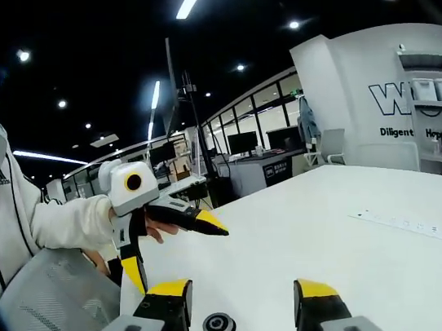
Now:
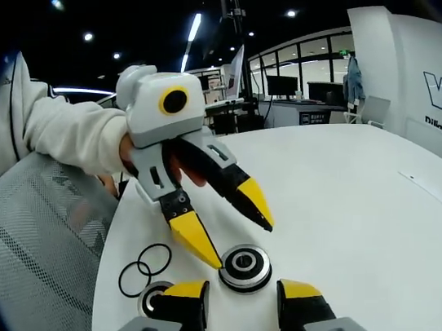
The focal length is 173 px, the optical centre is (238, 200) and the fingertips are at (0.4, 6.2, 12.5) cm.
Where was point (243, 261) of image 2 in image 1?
[216, 323]
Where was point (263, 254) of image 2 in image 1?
[227, 318]
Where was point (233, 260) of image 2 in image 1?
[210, 323]
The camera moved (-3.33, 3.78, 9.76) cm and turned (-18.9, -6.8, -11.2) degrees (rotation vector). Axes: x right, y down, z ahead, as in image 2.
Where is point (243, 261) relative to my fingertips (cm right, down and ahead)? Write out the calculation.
Match in image 1: (216, 323)
Lens distortion: too large to triangulate
Estimated depth ~ 13.2 cm
Right of the camera = (x - centre x) * depth / focal length = (243 - 238) * 13.2 / 173 = 0.4 cm
Down from the camera = (y - centre y) * depth / focal length = (261 - 200) * 13.2 / 173 = 4.7 cm
From the fingertips = (right, down, depth) - fingertips = (0.4, 4.7, 13.2) - (0.4, 6.2, 12.5) = (0.0, -1.5, 0.7) cm
Would the fingertips close on that exact spot? maybe
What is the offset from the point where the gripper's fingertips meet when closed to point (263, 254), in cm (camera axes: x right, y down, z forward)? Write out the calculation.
Match in image 1: (227, 318)
Lens distortion: too large to triangulate
Estimated depth ~ 13.5 cm
Right of the camera ~ 2.0 cm
Down from the camera ~ 4.4 cm
From the fingertips = (right, down, depth) - fingertips = (2.0, 4.4, 13.5) - (0.4, 6.2, 12.5) = (1.6, -1.8, 1.0) cm
Would the fingertips close on that exact spot? maybe
